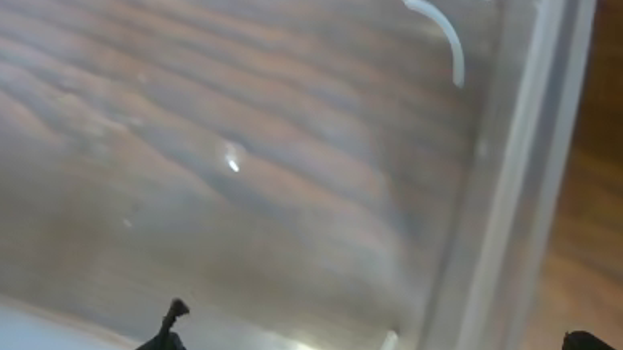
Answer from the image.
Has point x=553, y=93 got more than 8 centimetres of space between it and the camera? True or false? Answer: True
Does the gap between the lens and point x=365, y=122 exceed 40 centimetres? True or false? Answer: False
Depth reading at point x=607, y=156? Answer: About 16.5 centimetres
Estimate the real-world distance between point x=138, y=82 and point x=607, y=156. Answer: About 17.8 centimetres
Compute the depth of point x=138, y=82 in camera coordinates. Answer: About 21.7 centimetres
